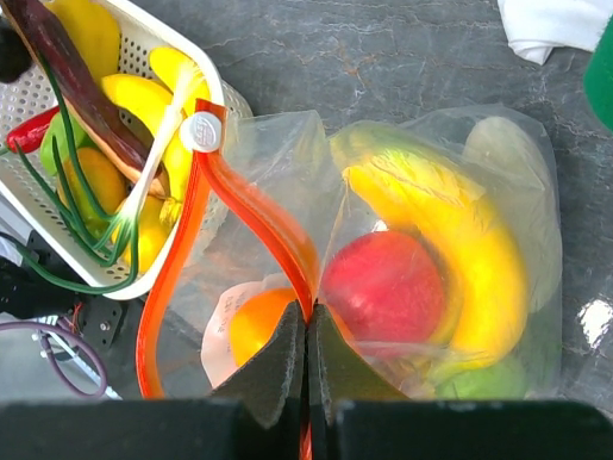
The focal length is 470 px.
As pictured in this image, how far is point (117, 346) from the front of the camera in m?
0.546

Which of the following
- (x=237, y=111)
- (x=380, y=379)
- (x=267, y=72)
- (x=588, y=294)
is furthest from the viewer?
(x=267, y=72)

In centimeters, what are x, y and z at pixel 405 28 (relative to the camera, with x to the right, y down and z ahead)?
(8.1, -16.4, 38.3)

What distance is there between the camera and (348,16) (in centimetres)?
40.8

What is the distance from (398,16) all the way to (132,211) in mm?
280

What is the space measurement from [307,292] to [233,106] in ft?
1.001

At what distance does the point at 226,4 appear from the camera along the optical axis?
472 mm

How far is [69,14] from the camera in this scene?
480 millimetres

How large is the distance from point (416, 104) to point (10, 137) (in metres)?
0.462

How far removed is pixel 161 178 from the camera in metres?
0.422

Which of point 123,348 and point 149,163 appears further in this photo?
point 123,348

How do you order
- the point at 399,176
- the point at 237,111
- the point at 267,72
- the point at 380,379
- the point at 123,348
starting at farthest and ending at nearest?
the point at 123,348, the point at 267,72, the point at 237,111, the point at 399,176, the point at 380,379

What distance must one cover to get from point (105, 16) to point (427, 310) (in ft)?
1.534

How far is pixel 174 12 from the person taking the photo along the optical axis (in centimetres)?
50.8

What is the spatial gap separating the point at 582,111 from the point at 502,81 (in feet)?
0.195

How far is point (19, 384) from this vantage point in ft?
2.122

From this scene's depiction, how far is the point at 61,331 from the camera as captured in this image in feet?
1.896

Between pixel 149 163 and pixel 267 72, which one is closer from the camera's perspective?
pixel 149 163

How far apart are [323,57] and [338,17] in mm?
36

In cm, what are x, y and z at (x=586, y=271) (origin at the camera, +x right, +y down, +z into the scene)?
(19.5, 2.9, 31.8)

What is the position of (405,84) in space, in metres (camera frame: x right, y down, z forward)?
(0.081, -0.119, 0.383)

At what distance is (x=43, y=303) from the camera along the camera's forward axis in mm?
512
